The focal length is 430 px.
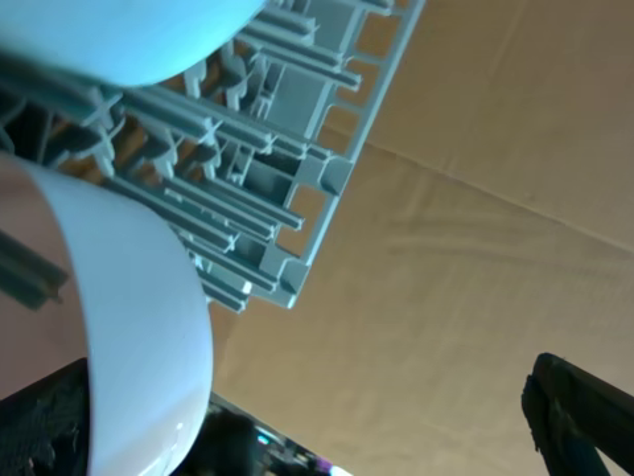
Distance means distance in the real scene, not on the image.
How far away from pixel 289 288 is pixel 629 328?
363 mm

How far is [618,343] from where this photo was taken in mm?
457

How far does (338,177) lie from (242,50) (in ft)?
0.404

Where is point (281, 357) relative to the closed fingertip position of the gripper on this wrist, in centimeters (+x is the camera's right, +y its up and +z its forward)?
(-4.5, -12.6, 48.1)

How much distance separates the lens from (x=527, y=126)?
46.1 centimetres

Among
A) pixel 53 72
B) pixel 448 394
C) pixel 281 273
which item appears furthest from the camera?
pixel 448 394

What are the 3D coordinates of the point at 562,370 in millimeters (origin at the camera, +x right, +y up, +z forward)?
(48, -26, 85)

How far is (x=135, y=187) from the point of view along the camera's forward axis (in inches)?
9.68

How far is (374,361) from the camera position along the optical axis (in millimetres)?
538

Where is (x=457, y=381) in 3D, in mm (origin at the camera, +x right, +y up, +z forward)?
(167, -170, 511)

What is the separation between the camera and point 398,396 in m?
0.534

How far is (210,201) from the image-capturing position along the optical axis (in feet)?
1.003

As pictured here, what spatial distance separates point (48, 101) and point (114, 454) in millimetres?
88

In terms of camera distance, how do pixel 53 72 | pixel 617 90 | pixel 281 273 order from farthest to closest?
pixel 617 90 → pixel 281 273 → pixel 53 72

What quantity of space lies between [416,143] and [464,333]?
227mm

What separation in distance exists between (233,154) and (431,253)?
27.2cm

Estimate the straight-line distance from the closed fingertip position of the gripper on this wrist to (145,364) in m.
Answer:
0.039

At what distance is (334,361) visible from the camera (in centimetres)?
55.4

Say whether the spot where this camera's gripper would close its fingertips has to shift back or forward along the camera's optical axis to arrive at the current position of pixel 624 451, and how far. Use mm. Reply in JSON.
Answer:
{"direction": "back", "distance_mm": 27}

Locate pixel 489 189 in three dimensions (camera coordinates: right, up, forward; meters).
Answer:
(0.191, 0.053, 0.478)

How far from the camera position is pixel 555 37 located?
446 mm

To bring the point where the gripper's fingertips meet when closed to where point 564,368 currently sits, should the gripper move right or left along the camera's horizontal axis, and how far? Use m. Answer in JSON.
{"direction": "right", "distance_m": 0.051}

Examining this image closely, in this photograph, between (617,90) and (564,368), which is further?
(617,90)

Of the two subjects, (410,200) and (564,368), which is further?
(410,200)

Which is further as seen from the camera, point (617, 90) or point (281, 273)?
point (617, 90)

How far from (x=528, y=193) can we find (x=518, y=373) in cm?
20.3

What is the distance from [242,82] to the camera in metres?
0.285
